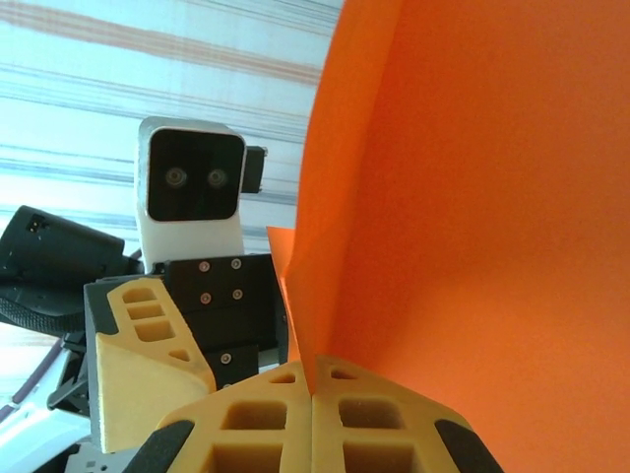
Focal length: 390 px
> Between the spot at [173, 239] and the spot at [31, 157], what's the distance? Answer in cm. Tell me briefly.
About 58.1 cm, straight-line.
> Depth to the spot at [168, 327], please. Answer in cm. Answer in a sentence.
The spot at [168, 327] sits about 12.2 cm away.
> So how far away from us is the spot at [173, 239] in this picture? Answer in cm. Answer in a sentence.
I'd say 17.5 cm.
> Is it more than 30 cm from the camera to the spot at [31, 157]?
Yes
> From where this photo was taken, how far away is the spot at [239, 51]? Answer in cm. Tell me briefly.
Estimated at 63.8 cm.
